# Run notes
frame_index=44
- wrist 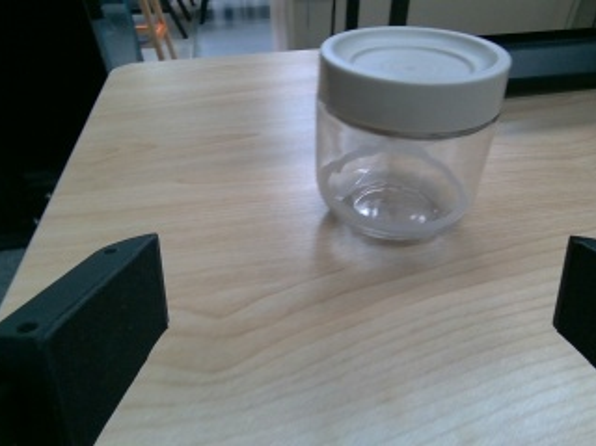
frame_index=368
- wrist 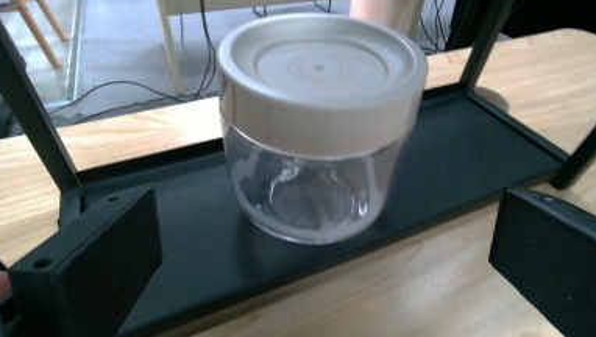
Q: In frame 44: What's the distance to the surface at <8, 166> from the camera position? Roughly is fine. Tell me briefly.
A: Close to 1.3 m.
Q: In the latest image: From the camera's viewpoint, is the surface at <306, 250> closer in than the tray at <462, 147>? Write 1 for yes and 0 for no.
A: 1
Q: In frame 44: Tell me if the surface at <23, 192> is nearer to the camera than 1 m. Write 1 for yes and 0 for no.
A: 0
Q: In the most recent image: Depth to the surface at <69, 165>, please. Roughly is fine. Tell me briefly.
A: It's 0.2 m away.
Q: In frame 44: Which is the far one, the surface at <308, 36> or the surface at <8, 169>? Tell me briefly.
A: That's the surface at <308, 36>.
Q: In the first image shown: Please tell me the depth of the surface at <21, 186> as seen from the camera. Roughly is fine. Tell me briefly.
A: 1.3 m or so.
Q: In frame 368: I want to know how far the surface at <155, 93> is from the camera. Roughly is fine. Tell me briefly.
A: 1.5 m from the camera.
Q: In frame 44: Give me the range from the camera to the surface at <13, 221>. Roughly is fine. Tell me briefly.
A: Close to 1.3 m.
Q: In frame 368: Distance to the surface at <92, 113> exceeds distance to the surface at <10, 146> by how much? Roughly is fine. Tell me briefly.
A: The surface at <92, 113> is farther by 1.1 m.
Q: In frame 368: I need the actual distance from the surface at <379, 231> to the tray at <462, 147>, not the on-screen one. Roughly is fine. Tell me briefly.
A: About 0.1 m apart.
